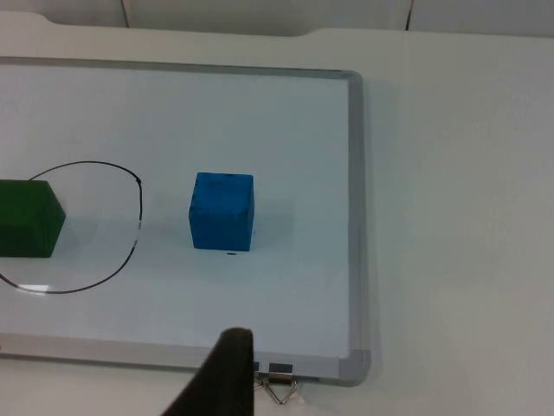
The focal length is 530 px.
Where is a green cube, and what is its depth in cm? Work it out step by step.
Pixel: (30, 218)
Opposite edges: (32, 180), (32, 257)
Size in the image = 257 - 180 = 77 px
True size ~ 6.6 cm
Distance = focal length * true size / size in the image = 530 * 6.6 / 77 = 45.4 cm
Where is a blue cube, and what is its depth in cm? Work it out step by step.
Pixel: (222, 211)
Opposite edges: (219, 249), (223, 173)
Size in the image = sqrt((223 - 219)**2 + (249 - 173)**2) = 76 px
True size ~ 6.7 cm
Distance = focal length * true size / size in the image = 530 * 6.7 / 76 = 46.7 cm
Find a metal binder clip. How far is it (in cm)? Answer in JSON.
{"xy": [280, 383], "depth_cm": 39.3}
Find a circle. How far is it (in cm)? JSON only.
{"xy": [138, 227], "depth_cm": 48.7}
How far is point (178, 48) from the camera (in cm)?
68.0
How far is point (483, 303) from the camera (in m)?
0.435
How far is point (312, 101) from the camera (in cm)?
59.6
